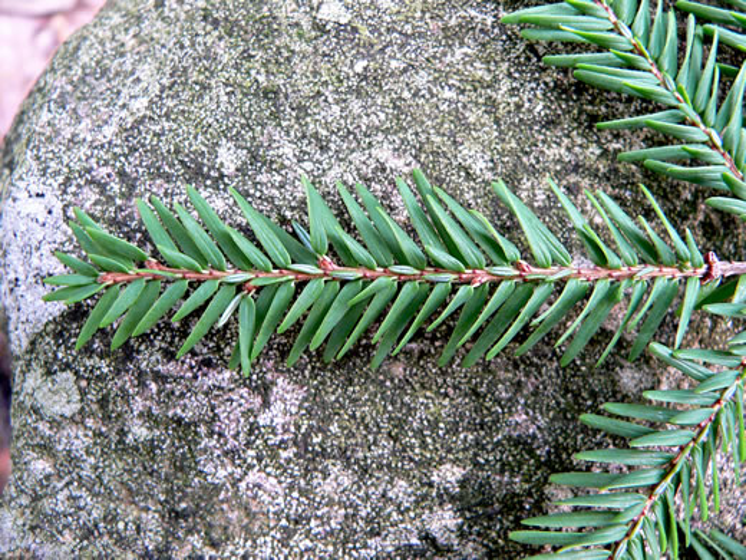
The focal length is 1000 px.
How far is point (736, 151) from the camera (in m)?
0.180
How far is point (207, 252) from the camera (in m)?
0.170
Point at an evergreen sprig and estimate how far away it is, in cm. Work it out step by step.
Pixel: (389, 274)
Endpoints: (50, 280), (745, 269)
Size in pixels = sqrt((745 - 50)**2 + (280 - 269)**2) = 695 px
Physical size ~ 12.0 cm
Distance = focal length * physical size / size in pixels = 1000 * 12.0 / 695 = 17.3 cm
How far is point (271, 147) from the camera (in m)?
0.187
